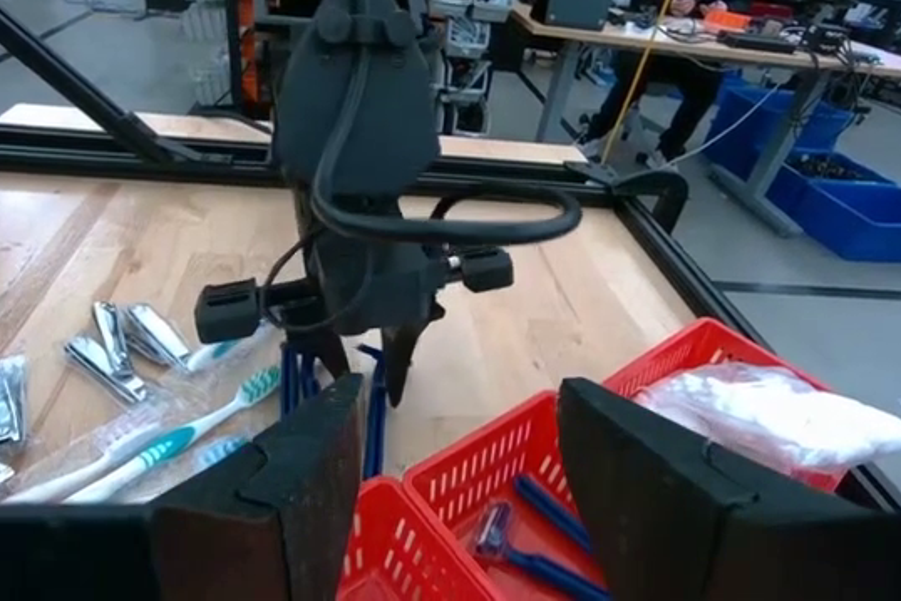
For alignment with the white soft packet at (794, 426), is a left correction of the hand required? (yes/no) No.
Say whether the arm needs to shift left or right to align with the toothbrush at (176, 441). Left.
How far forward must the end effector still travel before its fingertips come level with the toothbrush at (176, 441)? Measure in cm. 16.5 centimetres.
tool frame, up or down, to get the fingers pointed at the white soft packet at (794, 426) Down.
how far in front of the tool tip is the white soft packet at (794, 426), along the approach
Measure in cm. 13.3 centimetres.
